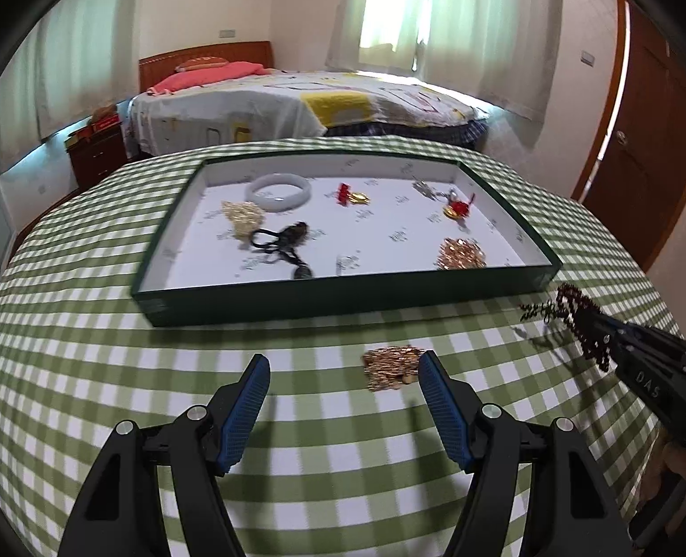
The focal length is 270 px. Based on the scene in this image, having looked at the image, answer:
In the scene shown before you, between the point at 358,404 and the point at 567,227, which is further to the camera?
the point at 567,227

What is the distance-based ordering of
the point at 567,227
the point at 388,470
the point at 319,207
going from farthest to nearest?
the point at 567,227, the point at 319,207, the point at 388,470

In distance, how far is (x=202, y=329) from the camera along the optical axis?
0.155 meters

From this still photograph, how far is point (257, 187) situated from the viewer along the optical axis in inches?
11.01

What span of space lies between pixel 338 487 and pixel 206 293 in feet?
0.398

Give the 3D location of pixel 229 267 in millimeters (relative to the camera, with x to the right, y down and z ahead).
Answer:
(-87, -9, 194)

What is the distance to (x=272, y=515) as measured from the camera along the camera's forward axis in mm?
86

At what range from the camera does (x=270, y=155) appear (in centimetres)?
28.6

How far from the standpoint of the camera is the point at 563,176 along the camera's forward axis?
120.2 centimetres

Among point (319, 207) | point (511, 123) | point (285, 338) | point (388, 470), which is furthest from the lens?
point (511, 123)

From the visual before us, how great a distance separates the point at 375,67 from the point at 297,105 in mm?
1558

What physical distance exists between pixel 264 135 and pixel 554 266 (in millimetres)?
651

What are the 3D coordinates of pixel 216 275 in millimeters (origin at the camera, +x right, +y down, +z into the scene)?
(-94, -3, 188)

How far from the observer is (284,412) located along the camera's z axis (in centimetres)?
12.6

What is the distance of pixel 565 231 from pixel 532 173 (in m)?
1.472

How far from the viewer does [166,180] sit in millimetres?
311

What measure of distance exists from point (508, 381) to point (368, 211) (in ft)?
0.648

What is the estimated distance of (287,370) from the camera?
143 millimetres

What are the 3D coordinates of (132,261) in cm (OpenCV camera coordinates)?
(-19.3, -1.7, 19.3)

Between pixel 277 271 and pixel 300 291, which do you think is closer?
pixel 300 291

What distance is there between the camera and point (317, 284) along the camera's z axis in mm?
146

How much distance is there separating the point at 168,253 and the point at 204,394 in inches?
4.69

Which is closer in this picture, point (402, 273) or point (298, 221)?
point (402, 273)
